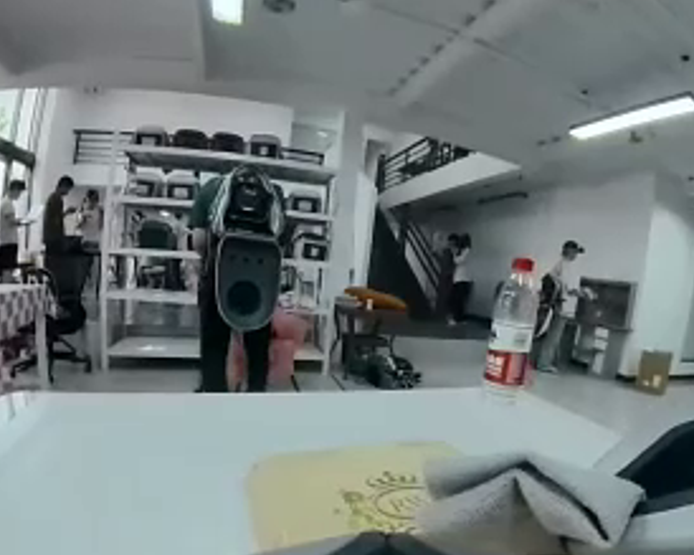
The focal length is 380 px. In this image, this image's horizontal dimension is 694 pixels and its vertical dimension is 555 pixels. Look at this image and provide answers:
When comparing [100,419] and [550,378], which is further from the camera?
[550,378]

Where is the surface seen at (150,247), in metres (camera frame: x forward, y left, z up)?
(3.279, 1.737, 0.306)

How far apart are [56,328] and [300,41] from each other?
3.243 metres

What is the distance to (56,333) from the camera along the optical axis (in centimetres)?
288.9

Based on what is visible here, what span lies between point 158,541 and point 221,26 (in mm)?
3818

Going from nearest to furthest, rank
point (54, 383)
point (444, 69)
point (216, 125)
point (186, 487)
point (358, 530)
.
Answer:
point (358, 530)
point (186, 487)
point (54, 383)
point (444, 69)
point (216, 125)

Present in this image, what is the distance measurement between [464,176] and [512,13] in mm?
3490

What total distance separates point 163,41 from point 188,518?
412.6cm

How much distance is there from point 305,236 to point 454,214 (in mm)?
4008

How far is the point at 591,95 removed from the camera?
3.229m

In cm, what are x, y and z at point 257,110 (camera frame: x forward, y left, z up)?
(614.3, 147.0, 274.2)

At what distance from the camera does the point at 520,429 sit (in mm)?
454

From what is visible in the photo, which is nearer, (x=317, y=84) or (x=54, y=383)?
(x=54, y=383)

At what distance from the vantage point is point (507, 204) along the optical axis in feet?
20.085

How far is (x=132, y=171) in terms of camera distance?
139.88 inches

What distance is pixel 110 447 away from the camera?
33.3 centimetres

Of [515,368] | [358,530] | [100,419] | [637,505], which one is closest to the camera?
[637,505]

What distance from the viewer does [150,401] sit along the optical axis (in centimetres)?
46.4

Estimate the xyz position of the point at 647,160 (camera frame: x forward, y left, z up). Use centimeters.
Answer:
(416.7, -384.8, 168.9)

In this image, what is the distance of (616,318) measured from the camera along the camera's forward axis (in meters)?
4.556

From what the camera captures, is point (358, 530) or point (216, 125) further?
point (216, 125)

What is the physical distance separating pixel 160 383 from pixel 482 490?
3.359 m

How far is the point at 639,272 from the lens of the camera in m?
4.336
